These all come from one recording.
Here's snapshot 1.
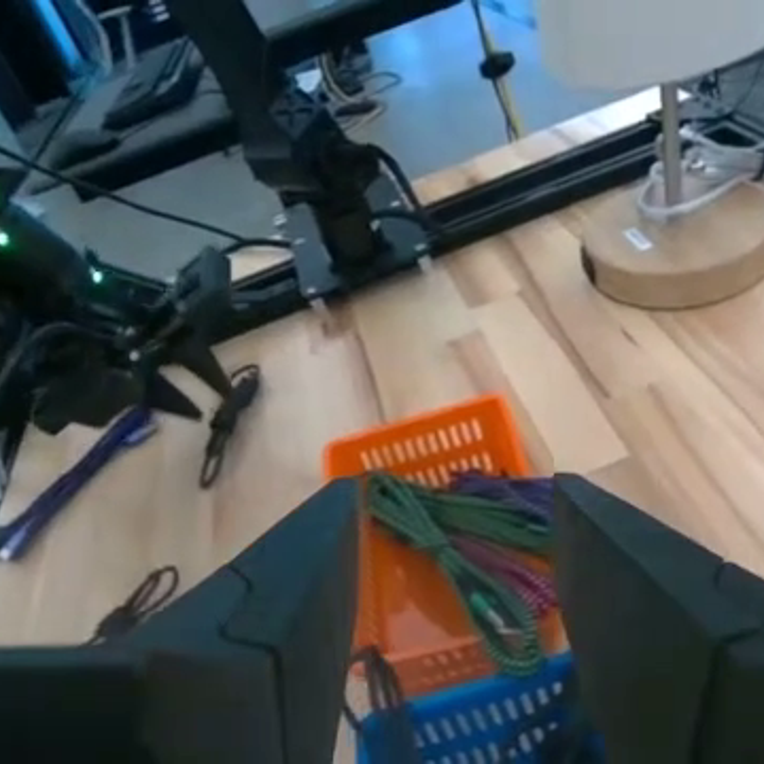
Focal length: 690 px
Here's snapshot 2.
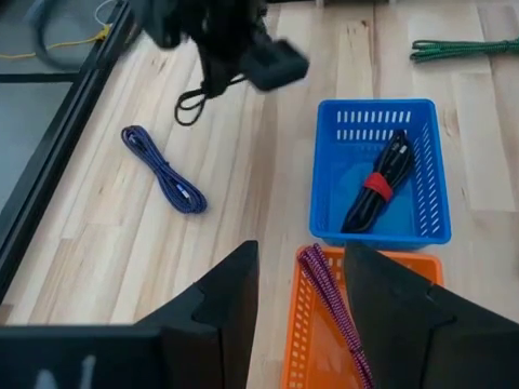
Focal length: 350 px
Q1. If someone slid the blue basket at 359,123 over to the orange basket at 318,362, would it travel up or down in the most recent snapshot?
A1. down

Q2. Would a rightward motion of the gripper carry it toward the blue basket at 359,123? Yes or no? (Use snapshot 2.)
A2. yes

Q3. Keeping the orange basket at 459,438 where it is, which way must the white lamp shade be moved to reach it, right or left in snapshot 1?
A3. left

